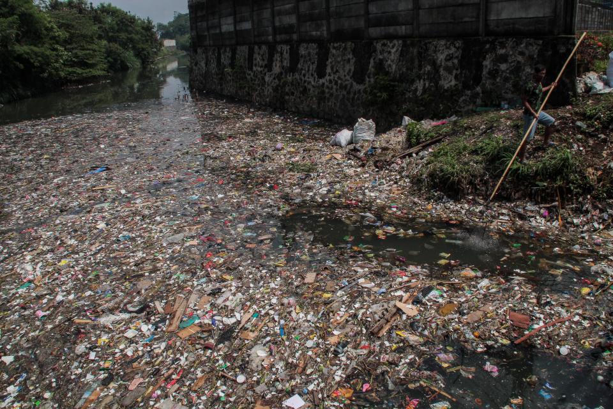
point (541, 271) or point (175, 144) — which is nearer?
point (541, 271)

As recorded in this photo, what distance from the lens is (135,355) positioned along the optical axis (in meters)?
3.36

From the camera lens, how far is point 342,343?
3.25 meters

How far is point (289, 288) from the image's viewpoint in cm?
397

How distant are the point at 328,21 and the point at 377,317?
853 cm

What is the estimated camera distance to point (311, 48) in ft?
35.8

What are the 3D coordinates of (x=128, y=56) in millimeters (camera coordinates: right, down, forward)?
(-15969, -13227, 37469)

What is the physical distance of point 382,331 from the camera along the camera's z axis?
3.32 m

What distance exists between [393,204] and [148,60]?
46.6m

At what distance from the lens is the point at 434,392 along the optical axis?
2.75 metres

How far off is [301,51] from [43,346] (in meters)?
9.69

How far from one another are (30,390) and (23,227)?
3.46 meters

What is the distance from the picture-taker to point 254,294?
3.93 metres

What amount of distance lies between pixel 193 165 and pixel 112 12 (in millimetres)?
45168

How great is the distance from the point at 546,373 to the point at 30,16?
1021 inches

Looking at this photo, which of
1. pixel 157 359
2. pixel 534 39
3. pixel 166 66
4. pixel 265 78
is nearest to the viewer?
pixel 157 359

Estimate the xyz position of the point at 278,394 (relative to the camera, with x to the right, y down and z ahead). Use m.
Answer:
(-0.19, 1.31, 2.88)

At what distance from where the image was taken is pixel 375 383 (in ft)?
9.47

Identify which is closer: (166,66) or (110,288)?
(110,288)

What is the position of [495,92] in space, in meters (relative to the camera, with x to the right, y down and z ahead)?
(3.10, -1.83, 6.89)

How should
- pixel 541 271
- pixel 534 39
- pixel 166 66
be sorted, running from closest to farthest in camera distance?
pixel 541 271
pixel 534 39
pixel 166 66

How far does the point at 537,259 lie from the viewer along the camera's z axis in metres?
4.10
